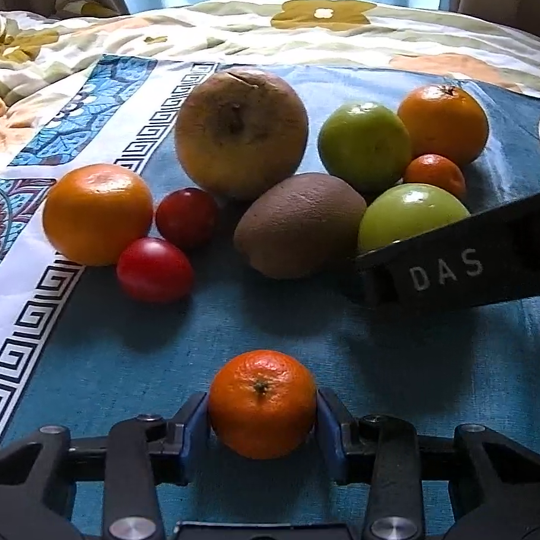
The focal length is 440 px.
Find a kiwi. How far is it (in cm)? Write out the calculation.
Location: (299, 224)
Edges: (245, 259), (359, 195)
Size in pixels = √((359 − 245)² + (259 − 195)²) = 131 px
Physical size ≈ 6.2 cm
Distance = focal length × physical size / size in pixels = 440 × 6.2 / 131 = 20.8 cm
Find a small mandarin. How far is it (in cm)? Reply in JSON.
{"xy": [263, 403], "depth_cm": 12.8}
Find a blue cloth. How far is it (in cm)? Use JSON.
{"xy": [479, 394], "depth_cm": 16.4}
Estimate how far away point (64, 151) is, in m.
0.305
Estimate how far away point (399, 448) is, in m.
0.090
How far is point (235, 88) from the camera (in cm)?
20.5
